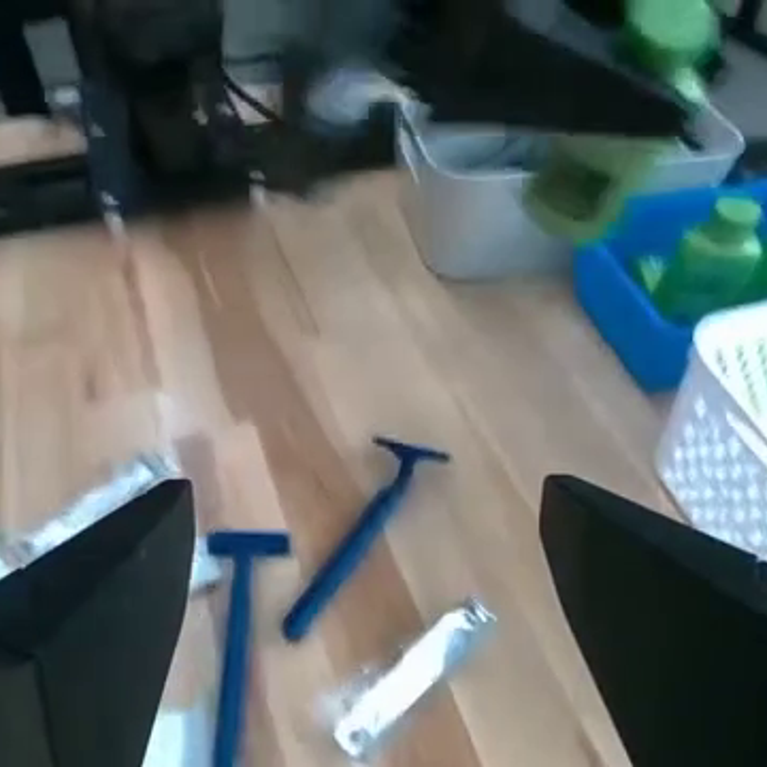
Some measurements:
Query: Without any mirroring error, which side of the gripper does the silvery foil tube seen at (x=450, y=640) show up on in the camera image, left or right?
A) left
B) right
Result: B
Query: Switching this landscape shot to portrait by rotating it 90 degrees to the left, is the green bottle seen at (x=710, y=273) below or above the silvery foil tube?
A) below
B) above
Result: B
